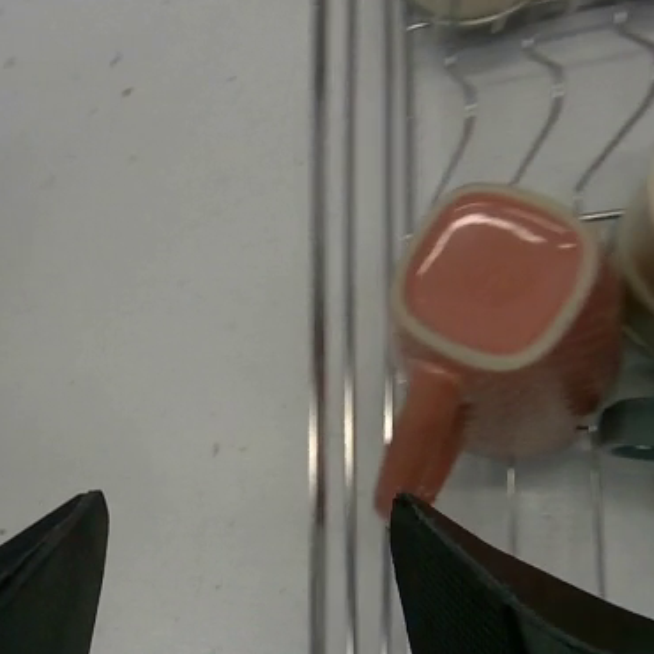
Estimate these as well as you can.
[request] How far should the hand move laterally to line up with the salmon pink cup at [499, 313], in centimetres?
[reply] 7 centimetres right
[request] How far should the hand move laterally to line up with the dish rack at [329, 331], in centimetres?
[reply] 4 centimetres right
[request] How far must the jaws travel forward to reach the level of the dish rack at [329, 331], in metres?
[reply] Around 0.17 metres
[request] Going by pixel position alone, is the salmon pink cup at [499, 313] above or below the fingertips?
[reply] Above
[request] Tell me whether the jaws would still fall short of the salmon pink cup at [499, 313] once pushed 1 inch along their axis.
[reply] Yes
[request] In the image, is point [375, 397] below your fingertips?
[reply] No
